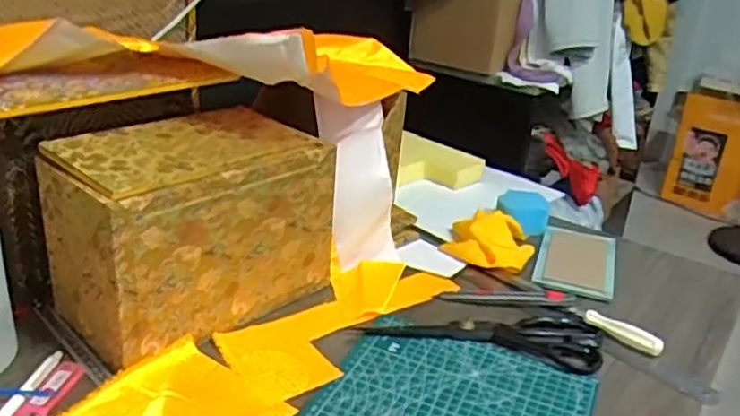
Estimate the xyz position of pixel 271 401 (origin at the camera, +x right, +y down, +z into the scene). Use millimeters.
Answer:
(-82, 159, 565)

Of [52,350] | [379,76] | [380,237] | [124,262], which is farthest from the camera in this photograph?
[379,76]

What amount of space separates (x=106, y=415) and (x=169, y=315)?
9.4 centimetres

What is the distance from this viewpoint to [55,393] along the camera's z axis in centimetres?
54.1

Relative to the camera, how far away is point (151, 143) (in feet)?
2.036

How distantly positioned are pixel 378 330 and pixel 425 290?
10.3 cm

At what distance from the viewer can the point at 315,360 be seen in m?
0.621

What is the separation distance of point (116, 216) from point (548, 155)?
4.203 ft

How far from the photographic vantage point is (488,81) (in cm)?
138.3

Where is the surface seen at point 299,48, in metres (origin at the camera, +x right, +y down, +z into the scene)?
(-0.062, -0.141, 0.607)

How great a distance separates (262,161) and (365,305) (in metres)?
0.184

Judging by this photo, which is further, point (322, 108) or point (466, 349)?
point (322, 108)

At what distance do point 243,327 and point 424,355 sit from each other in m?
0.174

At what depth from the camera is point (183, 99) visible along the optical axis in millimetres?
690

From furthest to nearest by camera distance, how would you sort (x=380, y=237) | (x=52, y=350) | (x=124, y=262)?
(x=380, y=237) > (x=52, y=350) > (x=124, y=262)

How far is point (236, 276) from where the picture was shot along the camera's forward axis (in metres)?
0.636

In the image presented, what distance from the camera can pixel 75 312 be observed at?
0.625 m

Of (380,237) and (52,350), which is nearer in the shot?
(52,350)

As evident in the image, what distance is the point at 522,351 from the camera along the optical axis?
65.6 cm

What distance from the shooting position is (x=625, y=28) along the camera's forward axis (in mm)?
1632

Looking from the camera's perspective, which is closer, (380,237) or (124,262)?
(124,262)

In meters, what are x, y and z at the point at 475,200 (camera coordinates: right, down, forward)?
(0.156, -0.011, 1.013)

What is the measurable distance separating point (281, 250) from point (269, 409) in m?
0.169
